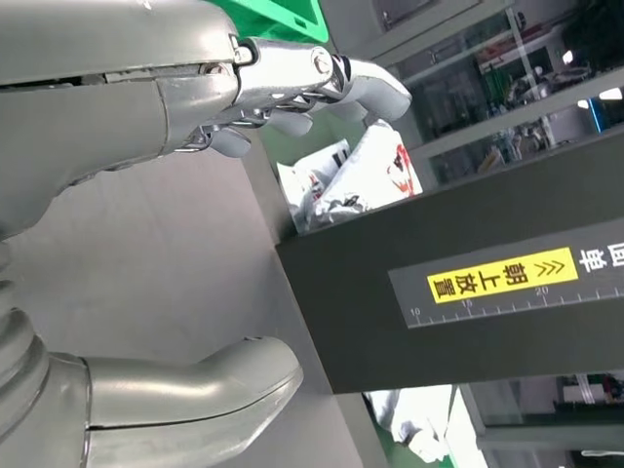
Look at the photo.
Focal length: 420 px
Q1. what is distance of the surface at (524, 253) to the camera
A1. The surface at (524, 253) sits about 28.6 cm away.

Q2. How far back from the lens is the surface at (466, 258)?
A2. Approximately 30.4 cm.

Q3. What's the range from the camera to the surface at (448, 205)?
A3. About 30.2 cm from the camera.

